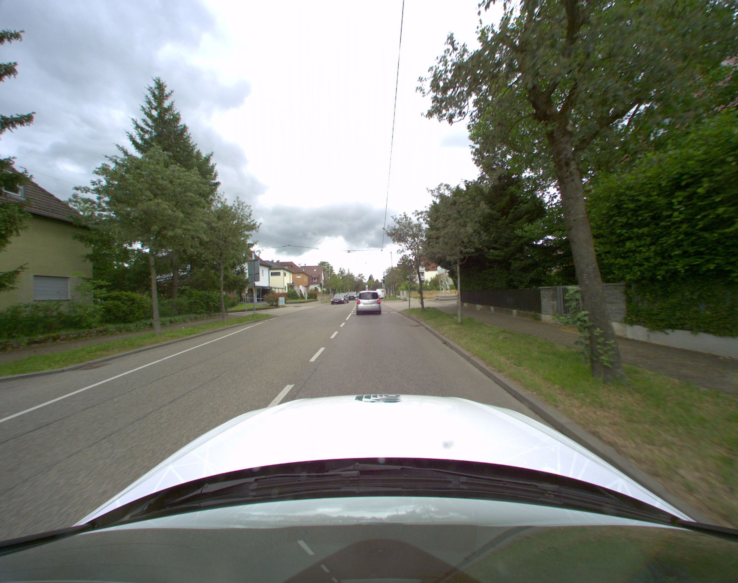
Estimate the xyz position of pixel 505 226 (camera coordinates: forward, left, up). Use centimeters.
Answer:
(1128, -537, 255)

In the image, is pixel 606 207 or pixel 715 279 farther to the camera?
pixel 606 207

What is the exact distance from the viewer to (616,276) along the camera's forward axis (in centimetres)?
637

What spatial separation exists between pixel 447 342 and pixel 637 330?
13.9 feet

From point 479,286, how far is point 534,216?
5.38 meters

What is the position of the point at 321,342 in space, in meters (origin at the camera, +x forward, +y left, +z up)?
(8.36, 1.60, -1.56)

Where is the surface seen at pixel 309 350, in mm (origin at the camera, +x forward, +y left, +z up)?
(7219, 1702, -1562)

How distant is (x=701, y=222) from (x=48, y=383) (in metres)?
12.3

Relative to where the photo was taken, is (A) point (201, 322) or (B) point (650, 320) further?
(A) point (201, 322)

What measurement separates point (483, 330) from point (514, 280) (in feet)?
16.6

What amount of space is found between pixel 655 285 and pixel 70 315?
59.6 ft

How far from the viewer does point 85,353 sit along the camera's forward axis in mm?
7811

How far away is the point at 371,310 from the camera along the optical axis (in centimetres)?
1812

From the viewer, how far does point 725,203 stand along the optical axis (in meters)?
4.41

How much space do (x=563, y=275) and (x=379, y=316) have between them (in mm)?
9344

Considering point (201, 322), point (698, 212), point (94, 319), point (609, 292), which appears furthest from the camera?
point (201, 322)

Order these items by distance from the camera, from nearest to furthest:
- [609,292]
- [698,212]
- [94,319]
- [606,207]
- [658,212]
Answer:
[698,212] → [658,212] → [606,207] → [609,292] → [94,319]

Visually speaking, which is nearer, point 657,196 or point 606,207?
point 657,196

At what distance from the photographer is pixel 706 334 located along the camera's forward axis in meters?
4.96

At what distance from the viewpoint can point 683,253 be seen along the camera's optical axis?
16.6ft

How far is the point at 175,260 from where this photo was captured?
17.7 m

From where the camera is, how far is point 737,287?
4.49 metres

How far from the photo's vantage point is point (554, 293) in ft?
30.5
